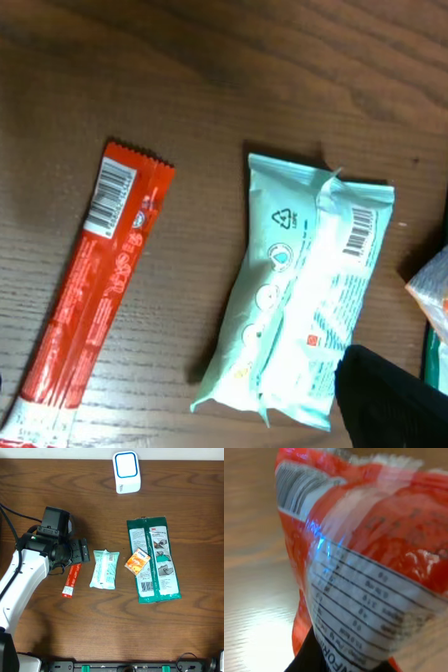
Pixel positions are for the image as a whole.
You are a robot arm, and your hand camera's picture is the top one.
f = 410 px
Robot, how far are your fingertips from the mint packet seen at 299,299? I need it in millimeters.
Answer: 116
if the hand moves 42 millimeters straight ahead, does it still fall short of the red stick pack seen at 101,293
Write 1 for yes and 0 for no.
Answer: 1
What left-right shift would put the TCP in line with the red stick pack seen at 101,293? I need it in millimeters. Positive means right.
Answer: -28
